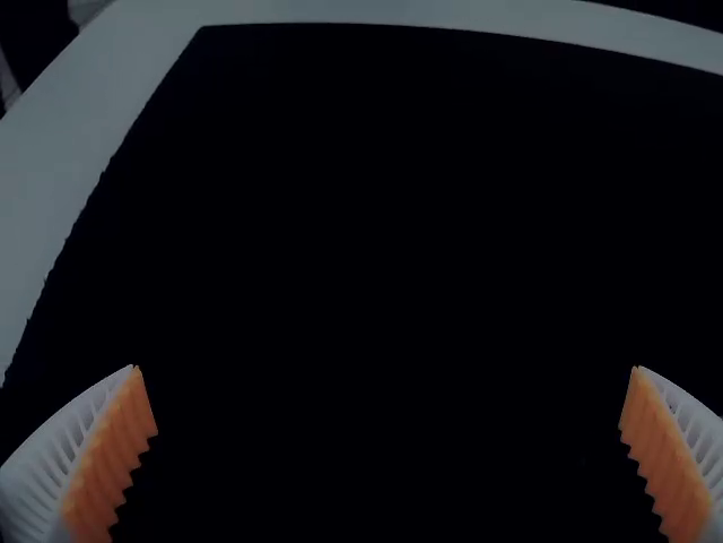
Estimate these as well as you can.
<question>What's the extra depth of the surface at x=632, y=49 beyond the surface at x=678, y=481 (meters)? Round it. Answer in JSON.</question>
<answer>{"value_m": 0.64}</answer>
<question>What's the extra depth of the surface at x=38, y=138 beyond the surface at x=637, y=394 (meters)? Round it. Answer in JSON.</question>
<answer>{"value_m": 0.39}</answer>
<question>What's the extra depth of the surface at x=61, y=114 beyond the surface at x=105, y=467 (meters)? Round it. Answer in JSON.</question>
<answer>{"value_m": 0.44}</answer>
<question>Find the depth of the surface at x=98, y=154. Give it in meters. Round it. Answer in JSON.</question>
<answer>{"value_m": 0.48}</answer>
